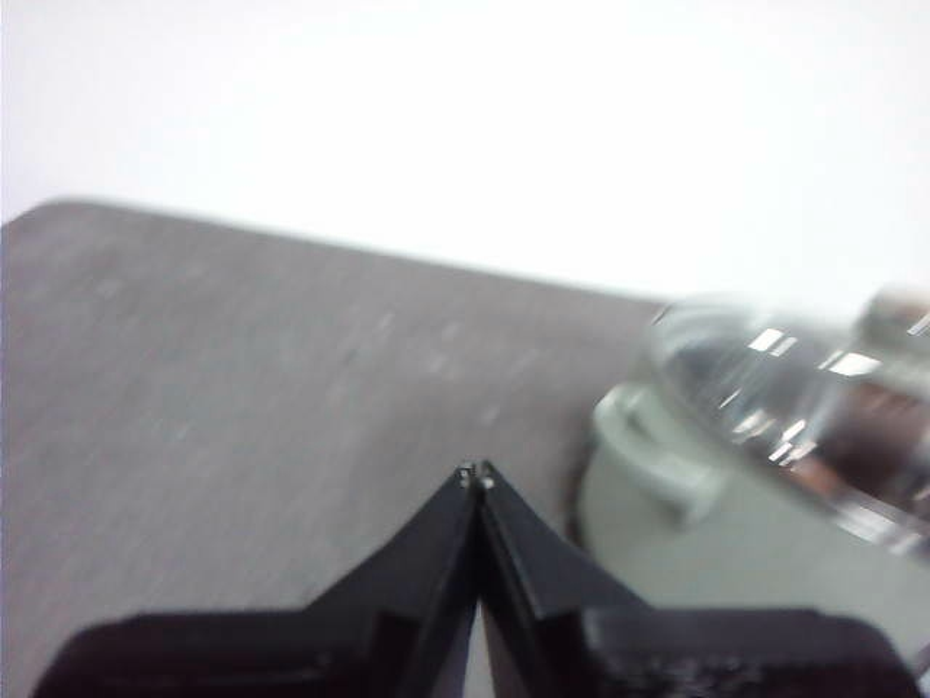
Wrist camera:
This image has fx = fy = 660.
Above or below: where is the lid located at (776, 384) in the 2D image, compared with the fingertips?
above

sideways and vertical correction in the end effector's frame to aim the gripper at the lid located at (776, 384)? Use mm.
198mm right, 102mm down

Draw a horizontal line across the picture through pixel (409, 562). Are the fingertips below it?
no

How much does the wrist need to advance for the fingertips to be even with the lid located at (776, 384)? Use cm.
28.5cm

